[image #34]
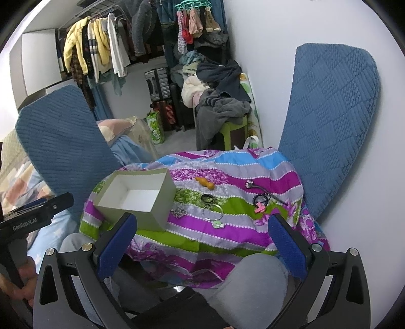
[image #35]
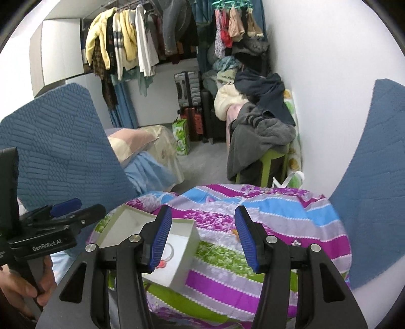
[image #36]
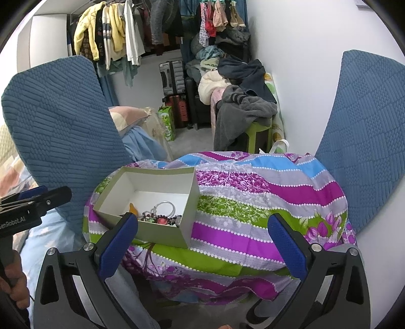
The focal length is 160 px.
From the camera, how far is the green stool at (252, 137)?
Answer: 850mm
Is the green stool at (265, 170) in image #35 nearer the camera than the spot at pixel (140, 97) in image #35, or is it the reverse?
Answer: The green stool at (265, 170) in image #35
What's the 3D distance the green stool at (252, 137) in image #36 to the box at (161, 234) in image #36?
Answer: 738mm
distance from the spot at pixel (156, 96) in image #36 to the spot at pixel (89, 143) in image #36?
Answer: 2086mm
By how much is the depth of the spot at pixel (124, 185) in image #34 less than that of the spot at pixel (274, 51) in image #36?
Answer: 172mm
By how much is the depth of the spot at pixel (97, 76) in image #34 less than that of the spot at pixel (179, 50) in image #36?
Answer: 617mm
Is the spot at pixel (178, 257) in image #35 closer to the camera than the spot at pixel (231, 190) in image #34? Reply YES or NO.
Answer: YES
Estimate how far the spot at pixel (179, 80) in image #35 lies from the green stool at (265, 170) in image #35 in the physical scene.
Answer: 1269mm
